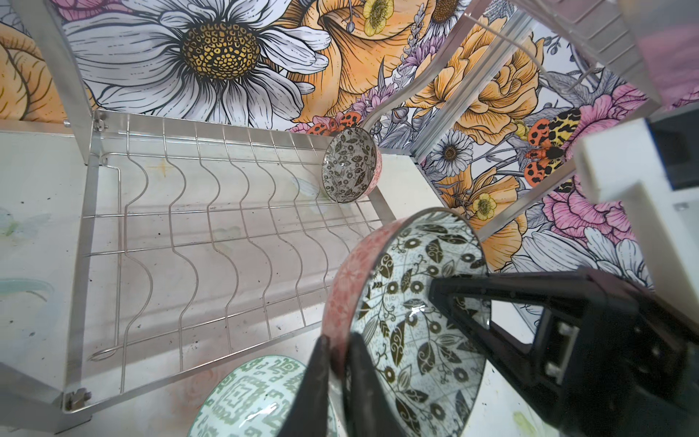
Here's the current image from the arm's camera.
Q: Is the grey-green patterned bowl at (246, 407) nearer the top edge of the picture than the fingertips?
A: no
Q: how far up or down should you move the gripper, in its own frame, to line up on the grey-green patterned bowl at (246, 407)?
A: down: 16.8 centimeters
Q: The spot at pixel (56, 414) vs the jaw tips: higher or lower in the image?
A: lower
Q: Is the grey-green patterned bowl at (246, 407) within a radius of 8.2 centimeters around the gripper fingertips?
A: no
